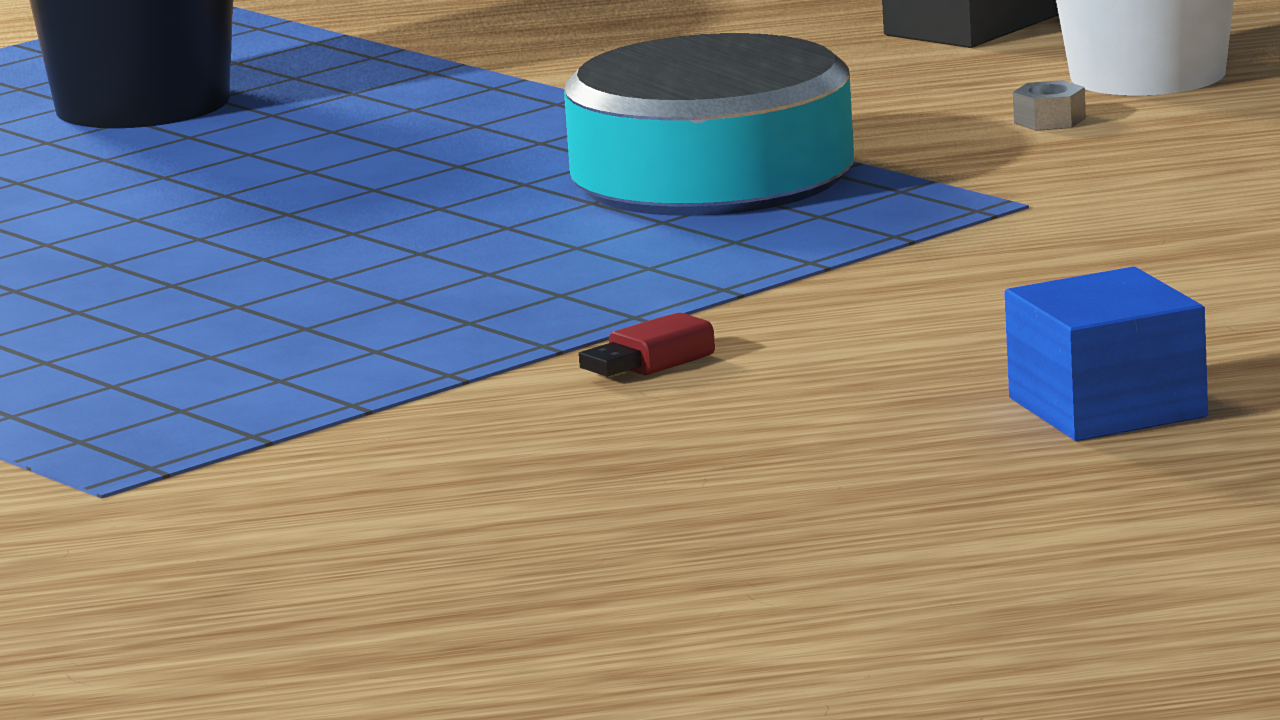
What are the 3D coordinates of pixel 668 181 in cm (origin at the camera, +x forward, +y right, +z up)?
(150.2, 0.8, 5.2)

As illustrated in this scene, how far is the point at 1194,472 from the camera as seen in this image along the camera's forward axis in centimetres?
126.9

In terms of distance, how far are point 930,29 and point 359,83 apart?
18.7cm

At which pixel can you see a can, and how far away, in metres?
(709, 124), 1.495 metres

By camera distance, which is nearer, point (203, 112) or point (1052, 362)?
point (1052, 362)

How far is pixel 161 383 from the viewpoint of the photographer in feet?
4.55

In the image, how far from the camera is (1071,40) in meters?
1.62

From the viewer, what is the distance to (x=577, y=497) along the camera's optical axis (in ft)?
4.20

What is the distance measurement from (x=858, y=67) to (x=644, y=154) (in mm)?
177

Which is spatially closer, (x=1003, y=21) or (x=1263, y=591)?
(x=1263, y=591)

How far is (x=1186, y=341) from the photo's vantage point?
1.30 m

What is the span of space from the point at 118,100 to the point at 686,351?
330 millimetres

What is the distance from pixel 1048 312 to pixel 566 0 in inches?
19.75

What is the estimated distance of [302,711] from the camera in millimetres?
1155

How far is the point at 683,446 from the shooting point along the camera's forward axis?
1.31 metres

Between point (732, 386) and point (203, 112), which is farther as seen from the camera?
point (203, 112)

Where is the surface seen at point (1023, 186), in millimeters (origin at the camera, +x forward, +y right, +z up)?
(1519, 113, 51)

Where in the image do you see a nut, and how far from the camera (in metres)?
(1049, 105), 1.573 metres

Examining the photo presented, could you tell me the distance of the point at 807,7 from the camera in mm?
1742
